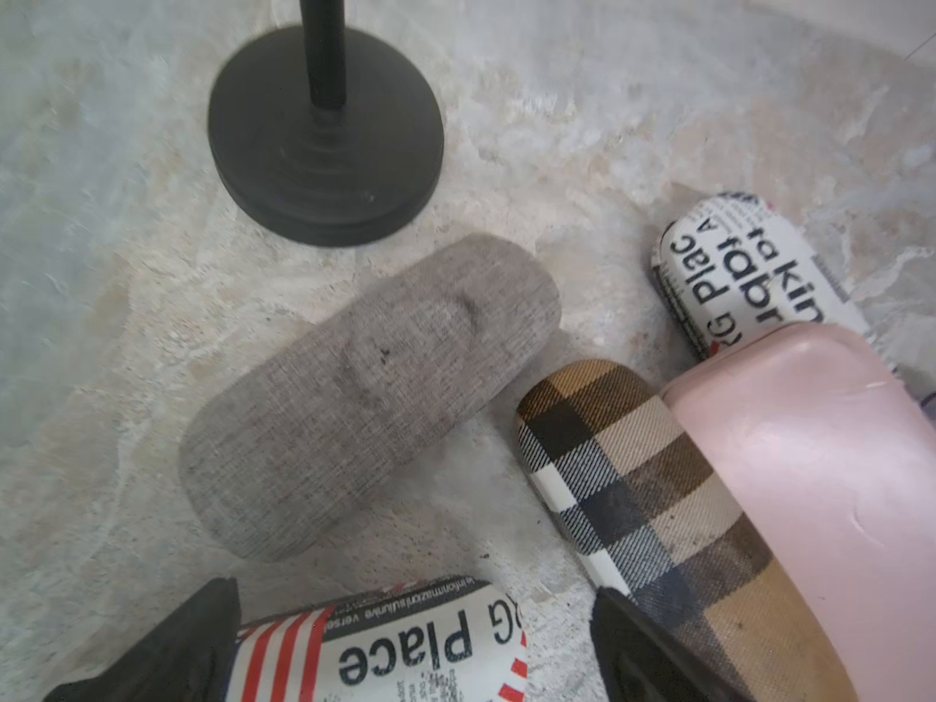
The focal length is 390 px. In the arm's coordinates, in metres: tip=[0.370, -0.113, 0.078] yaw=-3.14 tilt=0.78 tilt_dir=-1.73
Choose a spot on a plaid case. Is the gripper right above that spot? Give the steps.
Plaid case: at (666, 539)
Spot straight below the gripper: (392, 553)
Offset right in the image ≈ 0.095 m
Offset up in the image ≈ 0.007 m
Image right, in the arm's axes = (cos(yaw), sin(yaw)) = (cos(-3.14), sin(-3.14)) = (-1.000, -0.002)
Image up, in the arm's axes = (-sin(yaw), cos(yaw)) = (0.002, -1.000)
Move = offset right * image right + offset up * image up = 0.095 * (-1.000, -0.002) + 0.007 * (0.002, -1.000) = (-0.095, -0.007) m
Goal = tip + move = (0.370, -0.113) + (-0.095, -0.007) = (0.275, -0.120) m
Distance to move = sqrt((-0.095)^2 + (-0.007)^2) = 0.095 m
Lined up (within 0.02 m)? 0.095 >= 0.02, so no
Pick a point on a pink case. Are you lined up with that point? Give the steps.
Pink case: at (869, 510)
Spot straight below the gripper: (392, 553)
Offset right in the image ≈ 0.175 m
Offset up in the image ≈ 0.016 m
Image right, in the arm's axes = (cos(yaw), sin(yaw)) = (cos(-3.14), sin(-3.14)) = (-1.000, -0.002)
Image up, in the arm's axes = (-sin(yaw), cos(yaw)) = (0.002, -1.000)
Move = offset right * image right + offset up * image up = 0.175 * (-1.000, -0.002) + 0.016 * (0.002, -1.000) = (-0.175, -0.016) m
Goal = tip + move = (0.370, -0.113) + (-0.175, -0.016) = (0.195, -0.129) m
Distance to move = sqrt((-0.175)^2 + (-0.016)^2) = 0.176 m
Lined up (within 0.02 m)? 0.176 >= 0.02, so no
